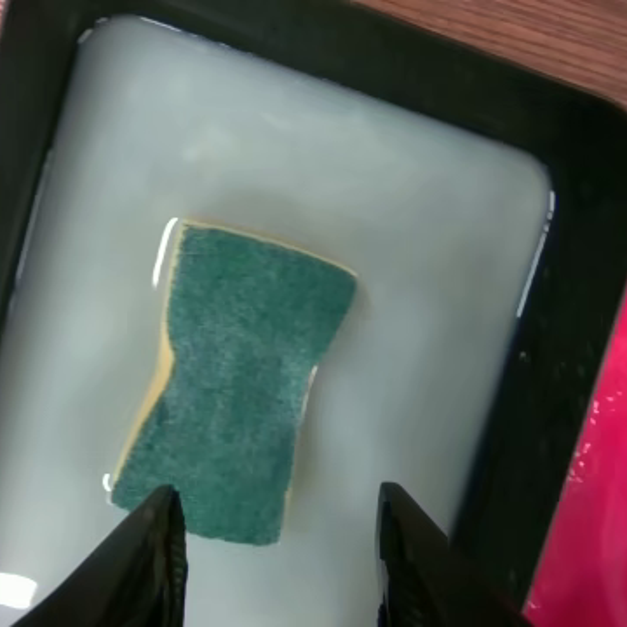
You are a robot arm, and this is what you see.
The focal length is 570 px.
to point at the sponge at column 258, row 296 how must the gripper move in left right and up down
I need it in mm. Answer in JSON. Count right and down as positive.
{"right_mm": -6, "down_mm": -5}
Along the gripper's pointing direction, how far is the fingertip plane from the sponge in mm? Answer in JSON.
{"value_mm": 79}
